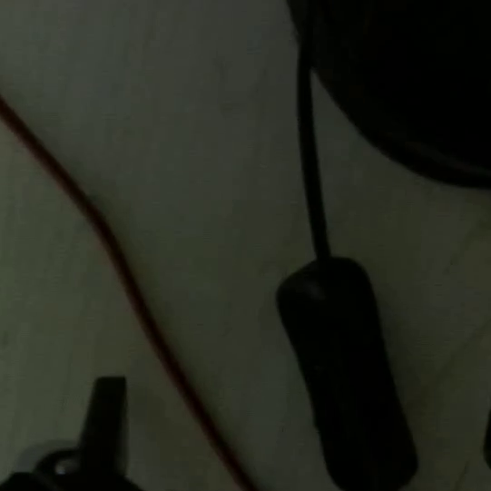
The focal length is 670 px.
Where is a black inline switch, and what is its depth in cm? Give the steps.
Location: (348, 378)
Edge pixels: (309, 393), (388, 368)
Size in the image = sqrt((388 - 309)**2 + (393 - 368)**2) = 83 px
True size ~ 1.9 cm
Distance = focal length * true size / size in the image = 670 * 1.9 / 83 = 15.3 cm
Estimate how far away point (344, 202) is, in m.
0.162
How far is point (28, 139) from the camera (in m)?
0.149
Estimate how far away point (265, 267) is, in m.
0.162
